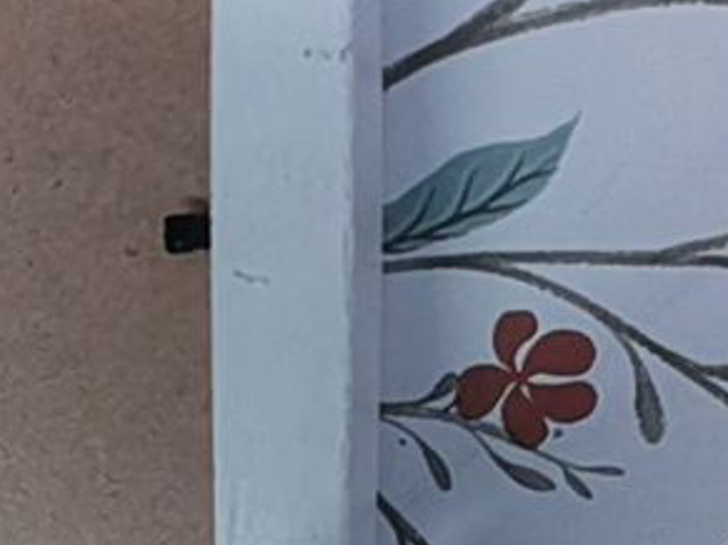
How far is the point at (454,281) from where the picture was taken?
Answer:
96 mm
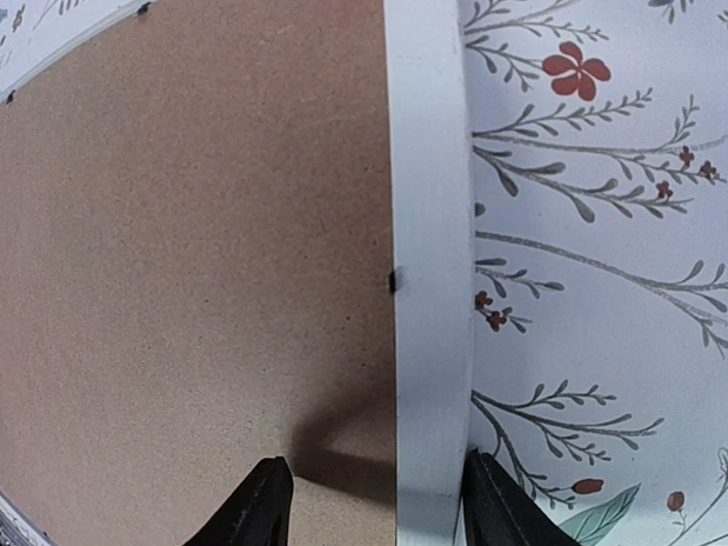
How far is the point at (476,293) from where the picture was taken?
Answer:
88 mm
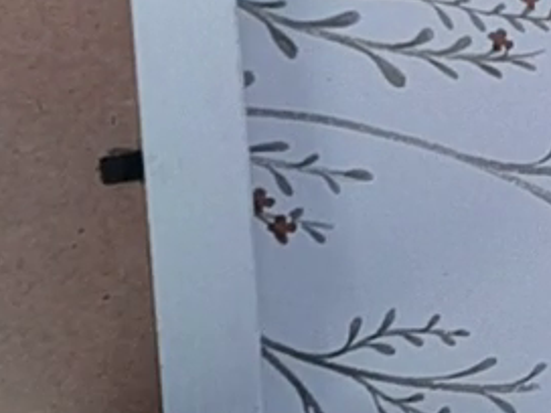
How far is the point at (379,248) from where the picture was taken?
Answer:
114 mm
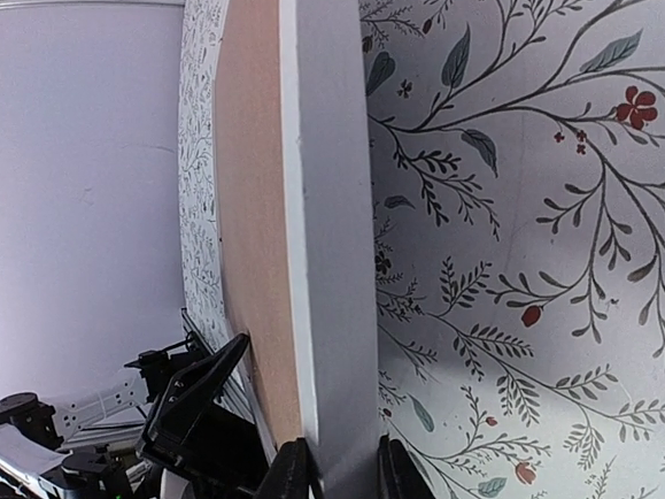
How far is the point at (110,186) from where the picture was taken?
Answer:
746 mm
